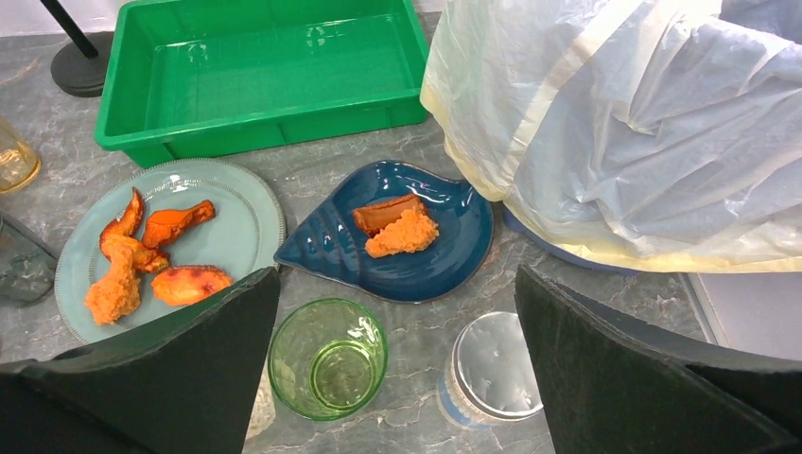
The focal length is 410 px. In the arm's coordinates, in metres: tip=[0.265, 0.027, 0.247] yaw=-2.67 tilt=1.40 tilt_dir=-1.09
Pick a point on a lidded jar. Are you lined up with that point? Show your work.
Lidded jar: pixel (494, 367)
Where the gripper would land if lowered vertically: (403, 383)
Gap right in the picture ≈ 0.051 m
Gap up in the picture ≈ -0.015 m, ignoring height (the point only appears above the landing spot because of the viewpoint)
Picture right, in the arm's axes = (cos(yaw), sin(yaw)) = (cos(-2.67), sin(-2.67)) = (-0.891, -0.454)
Picture up, in the arm's axes = (-sin(yaw), cos(yaw)) = (0.454, -0.891)
Move = gap right × picture right + gap up × picture up = 0.051 × (-0.891, -0.454) + (-0.015) × (0.454, -0.891) = (-0.052, -0.010) m
Goal = tip + move = (0.265, 0.027) + (-0.052, -0.010) = (0.213, 0.017) m
Distance to move = √((-0.052)² + (-0.010)²) = 0.053 m
Lined up (within 0.02 m)? 0.053 ≥ 0.02, so no
